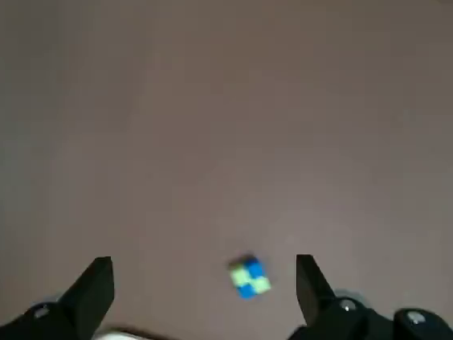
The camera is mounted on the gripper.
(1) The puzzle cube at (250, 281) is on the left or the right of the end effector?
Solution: Confirmed: right.
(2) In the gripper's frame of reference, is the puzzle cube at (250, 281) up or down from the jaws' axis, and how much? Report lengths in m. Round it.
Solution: Move the gripper 0.16m down.
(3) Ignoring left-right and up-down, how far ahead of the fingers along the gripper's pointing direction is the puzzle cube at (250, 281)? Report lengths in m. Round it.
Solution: 0.26m more.
